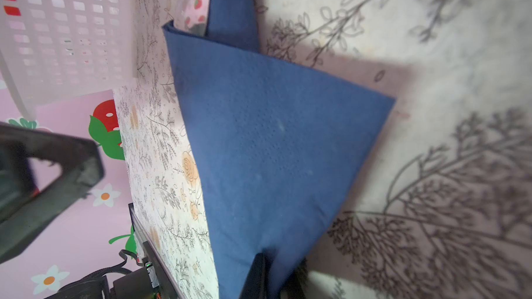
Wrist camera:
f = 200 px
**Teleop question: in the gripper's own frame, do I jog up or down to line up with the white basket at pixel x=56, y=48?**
up

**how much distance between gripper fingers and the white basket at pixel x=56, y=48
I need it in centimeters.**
~26.5 cm

